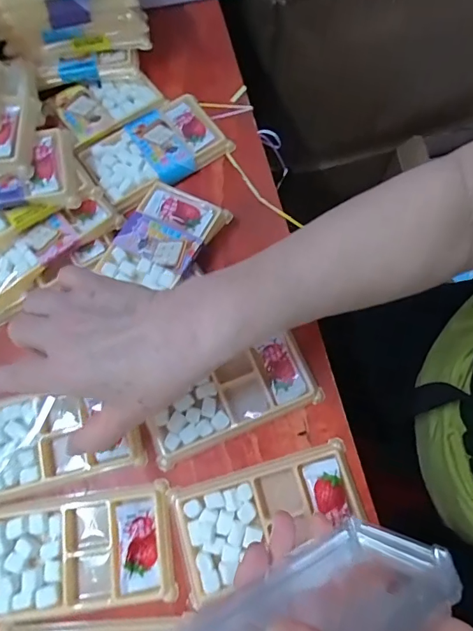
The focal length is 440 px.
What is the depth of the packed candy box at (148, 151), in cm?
42.4
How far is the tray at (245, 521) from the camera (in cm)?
32.1
